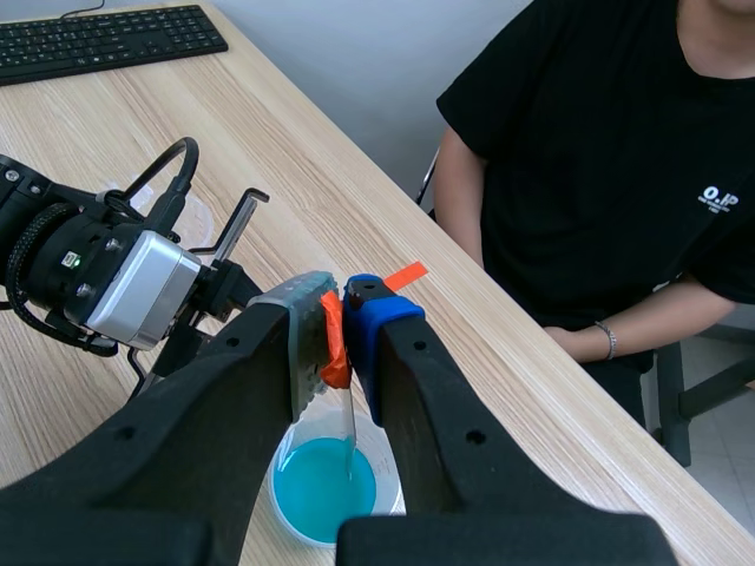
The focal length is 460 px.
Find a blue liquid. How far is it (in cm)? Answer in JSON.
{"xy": [315, 494], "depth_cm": 37.5}
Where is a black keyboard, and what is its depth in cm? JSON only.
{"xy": [40, 50], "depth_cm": 61.8}
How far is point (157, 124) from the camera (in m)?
0.60
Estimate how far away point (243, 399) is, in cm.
8.4
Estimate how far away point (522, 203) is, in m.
0.69
